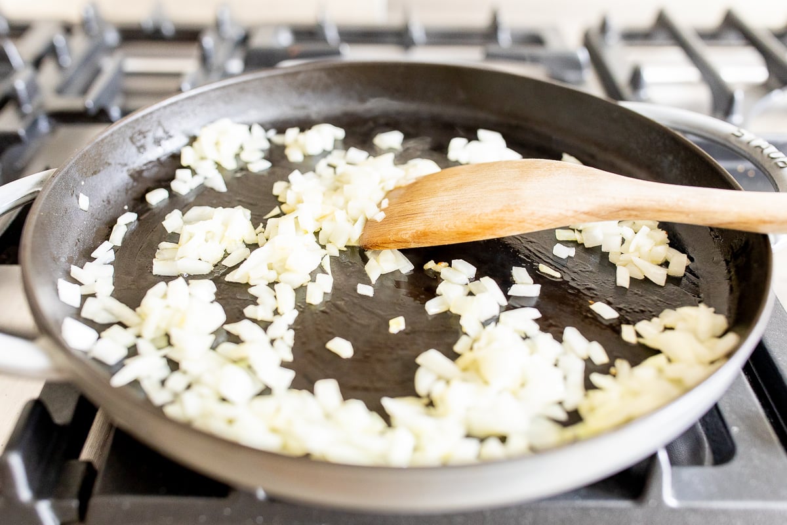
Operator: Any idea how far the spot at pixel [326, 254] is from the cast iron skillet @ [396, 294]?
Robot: 3.8 centimetres
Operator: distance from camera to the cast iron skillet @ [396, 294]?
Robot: 37.0 centimetres
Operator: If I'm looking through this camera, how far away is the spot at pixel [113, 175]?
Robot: 41.2 centimetres
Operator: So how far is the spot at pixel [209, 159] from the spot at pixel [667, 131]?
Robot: 21.0 centimetres
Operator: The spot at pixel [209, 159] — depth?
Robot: 43.5 centimetres
